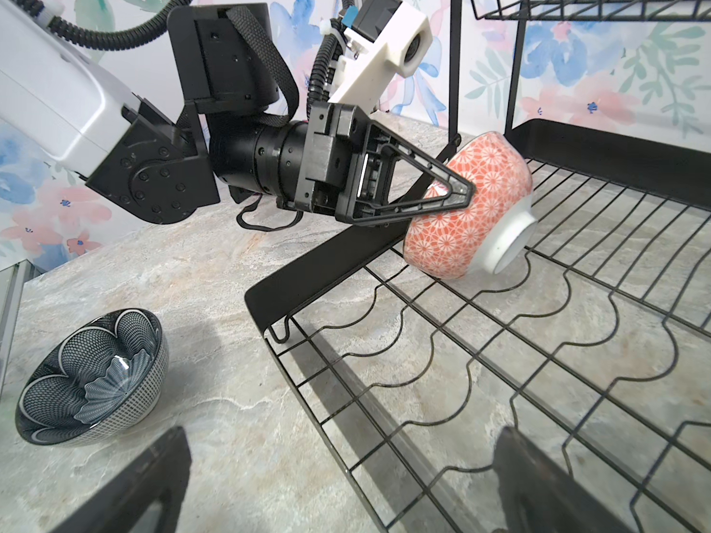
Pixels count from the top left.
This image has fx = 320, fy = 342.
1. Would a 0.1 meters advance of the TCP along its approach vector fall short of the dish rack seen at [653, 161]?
Yes
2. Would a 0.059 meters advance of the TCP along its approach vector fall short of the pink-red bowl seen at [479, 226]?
Yes
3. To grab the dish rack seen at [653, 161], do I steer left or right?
right
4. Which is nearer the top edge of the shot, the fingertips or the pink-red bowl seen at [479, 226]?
The pink-red bowl seen at [479, 226]
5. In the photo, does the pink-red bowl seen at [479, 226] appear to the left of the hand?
No
